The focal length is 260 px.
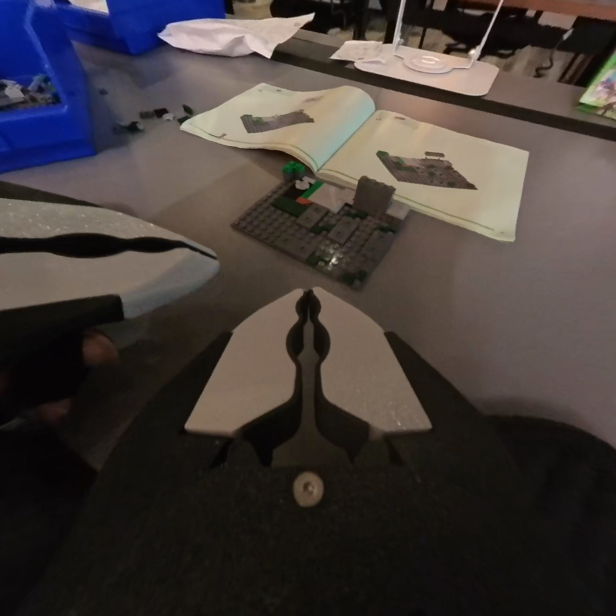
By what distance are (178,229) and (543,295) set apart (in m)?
0.304

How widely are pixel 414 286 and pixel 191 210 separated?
210mm

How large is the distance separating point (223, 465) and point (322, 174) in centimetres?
27.8

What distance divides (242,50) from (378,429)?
61.6cm

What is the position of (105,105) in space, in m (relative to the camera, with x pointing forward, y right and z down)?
(0.351, -0.275, -0.276)

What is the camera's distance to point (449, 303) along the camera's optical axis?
0.637 ft

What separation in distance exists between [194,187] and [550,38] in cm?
172.8

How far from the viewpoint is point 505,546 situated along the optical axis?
1.67 inches

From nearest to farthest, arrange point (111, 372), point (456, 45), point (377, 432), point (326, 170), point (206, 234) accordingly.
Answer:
point (377, 432) < point (111, 372) < point (206, 234) < point (326, 170) < point (456, 45)

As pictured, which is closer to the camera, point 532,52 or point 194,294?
point 194,294

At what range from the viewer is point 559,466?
0.409ft

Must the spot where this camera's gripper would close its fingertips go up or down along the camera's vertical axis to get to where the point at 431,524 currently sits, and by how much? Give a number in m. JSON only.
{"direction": "down", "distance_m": 0.046}

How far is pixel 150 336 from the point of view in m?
0.174

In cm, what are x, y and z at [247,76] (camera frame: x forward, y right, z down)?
(41.7, -9.7, -37.4)

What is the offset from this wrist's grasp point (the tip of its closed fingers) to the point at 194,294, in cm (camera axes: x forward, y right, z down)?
(4.9, -8.5, -0.2)

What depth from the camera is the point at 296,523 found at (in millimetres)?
45

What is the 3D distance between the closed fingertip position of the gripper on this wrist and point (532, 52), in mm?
4210

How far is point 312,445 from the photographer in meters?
0.142

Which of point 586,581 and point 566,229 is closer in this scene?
point 586,581

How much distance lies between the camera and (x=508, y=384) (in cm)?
16.3

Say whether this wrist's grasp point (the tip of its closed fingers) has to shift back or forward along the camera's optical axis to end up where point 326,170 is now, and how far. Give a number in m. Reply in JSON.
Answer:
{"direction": "forward", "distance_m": 0.127}

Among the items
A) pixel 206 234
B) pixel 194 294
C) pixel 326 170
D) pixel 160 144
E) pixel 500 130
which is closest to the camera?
pixel 194 294

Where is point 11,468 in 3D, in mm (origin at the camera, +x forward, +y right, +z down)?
(129, -148, 80)

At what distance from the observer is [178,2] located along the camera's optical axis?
0.469 m

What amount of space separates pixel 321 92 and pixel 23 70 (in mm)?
435

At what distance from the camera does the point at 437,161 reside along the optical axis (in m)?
0.294
